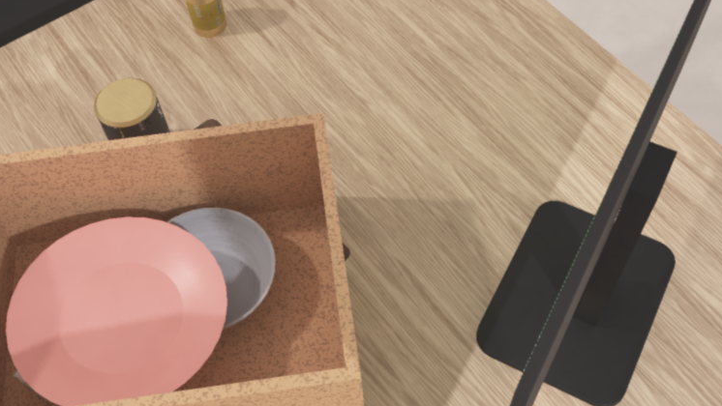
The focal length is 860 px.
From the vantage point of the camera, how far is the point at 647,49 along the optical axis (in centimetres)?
231.8

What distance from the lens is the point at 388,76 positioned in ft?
3.827

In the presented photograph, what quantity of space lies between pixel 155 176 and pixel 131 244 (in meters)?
0.081

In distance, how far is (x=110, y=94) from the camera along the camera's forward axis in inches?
40.40

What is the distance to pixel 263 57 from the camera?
1192 millimetres

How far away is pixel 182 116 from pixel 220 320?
0.345 meters

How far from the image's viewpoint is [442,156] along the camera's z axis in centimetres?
109.6

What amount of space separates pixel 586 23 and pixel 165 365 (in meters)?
1.821

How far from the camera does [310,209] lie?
1.058 meters

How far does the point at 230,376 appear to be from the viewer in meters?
0.950

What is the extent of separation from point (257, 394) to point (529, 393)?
0.368 metres

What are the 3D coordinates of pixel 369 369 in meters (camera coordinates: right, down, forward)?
(0.009, 0.184, 0.951)

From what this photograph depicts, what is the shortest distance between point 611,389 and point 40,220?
66.9cm

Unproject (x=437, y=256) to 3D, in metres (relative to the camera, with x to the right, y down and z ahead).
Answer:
(0.091, 0.063, 1.021)

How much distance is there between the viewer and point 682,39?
0.579 metres

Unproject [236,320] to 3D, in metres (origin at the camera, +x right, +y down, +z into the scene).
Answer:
(-0.134, 0.126, 0.929)

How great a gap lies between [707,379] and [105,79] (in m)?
0.845

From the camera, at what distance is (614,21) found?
93.50 inches
